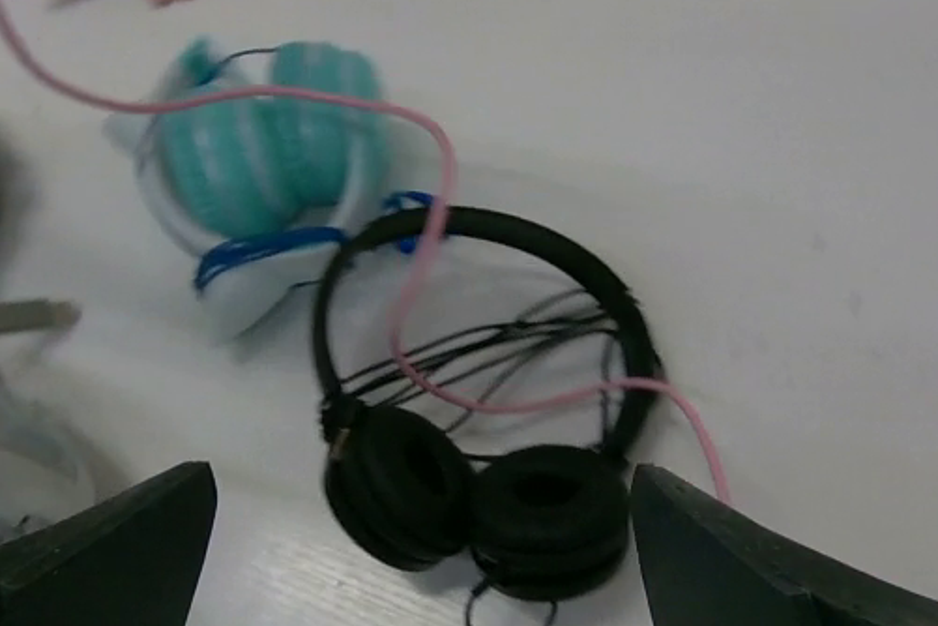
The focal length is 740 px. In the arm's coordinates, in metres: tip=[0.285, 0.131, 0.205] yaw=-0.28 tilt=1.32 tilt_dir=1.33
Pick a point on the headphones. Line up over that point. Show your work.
Headphones: pixel (540, 518)
Going straight down, the gripper lands at: (505, 620)
Gap right in the image: about 0.020 m
Gap up in the image: about 0.030 m
Image right, in the arm's axes = (cos(yaw), sin(yaw)) = (cos(-0.28), sin(-0.28)) = (0.961, -0.276)
Image up, in the arm's axes = (-sin(yaw), cos(yaw)) = (0.276, 0.961)
Move = gap right * image right + gap up * image up = 0.020 * (0.961, -0.276) + 0.030 * (0.276, 0.961) = (0.028, 0.023) m
Goal = tip + move = (0.285, 0.131) + (0.028, 0.023) = (0.313, 0.154) m
Distance to move = sqrt(0.028^2 + 0.023^2) = 0.036 m
Lined up to begin with (within 0.02 m)? 0.036 >= 0.02, so no
